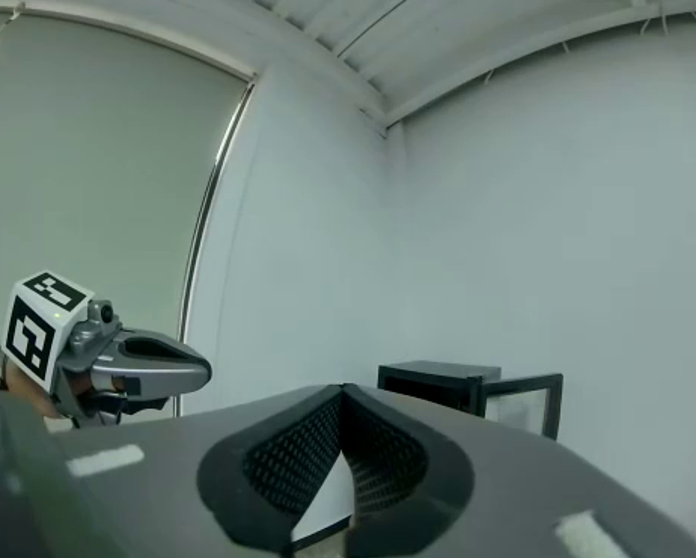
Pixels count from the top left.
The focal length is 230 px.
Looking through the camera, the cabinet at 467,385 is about 58.1 centimetres away.
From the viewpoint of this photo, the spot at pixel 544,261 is 76.9 centimetres away.
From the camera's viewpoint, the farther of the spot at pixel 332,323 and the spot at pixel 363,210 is the spot at pixel 363,210.
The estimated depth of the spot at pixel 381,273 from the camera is 128.2 centimetres.
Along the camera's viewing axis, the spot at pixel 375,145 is 142.5 centimetres out.
